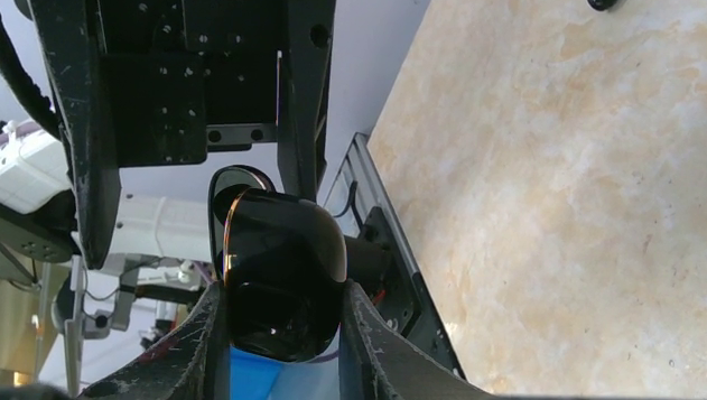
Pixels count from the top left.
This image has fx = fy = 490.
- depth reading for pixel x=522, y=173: 15.4 in
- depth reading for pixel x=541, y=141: 15.0 in
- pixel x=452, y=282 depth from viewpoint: 17.4 in
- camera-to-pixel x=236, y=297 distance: 4.9 in
